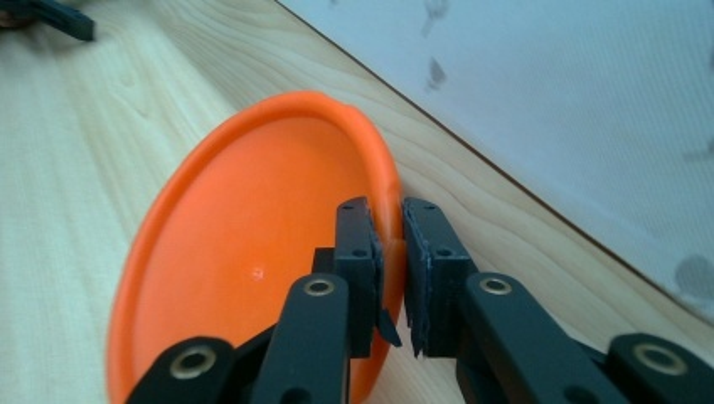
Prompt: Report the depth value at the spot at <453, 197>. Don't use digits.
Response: eighteen centimetres

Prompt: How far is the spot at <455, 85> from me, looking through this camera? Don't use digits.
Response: seventeen centimetres

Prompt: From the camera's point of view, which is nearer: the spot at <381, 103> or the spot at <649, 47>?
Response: the spot at <649, 47>

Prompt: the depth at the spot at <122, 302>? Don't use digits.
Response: seventeen centimetres

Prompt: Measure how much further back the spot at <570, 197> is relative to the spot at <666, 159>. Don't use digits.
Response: four centimetres

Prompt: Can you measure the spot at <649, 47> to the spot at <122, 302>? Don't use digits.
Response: twenty-two centimetres

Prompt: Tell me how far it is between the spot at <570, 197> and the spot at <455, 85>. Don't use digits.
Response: seven centimetres

